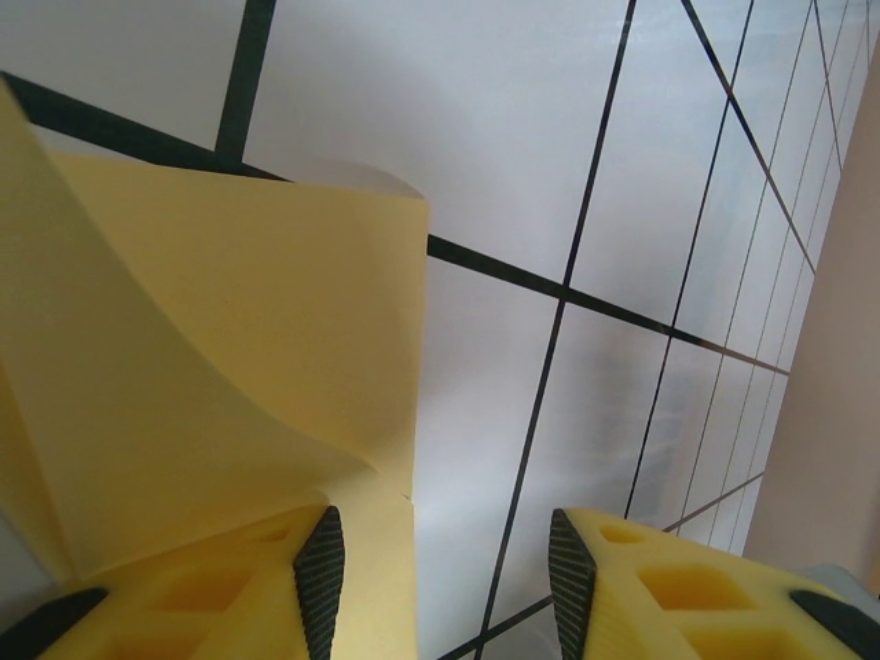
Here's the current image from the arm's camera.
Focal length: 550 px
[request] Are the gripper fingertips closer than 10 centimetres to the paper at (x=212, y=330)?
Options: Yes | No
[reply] Yes
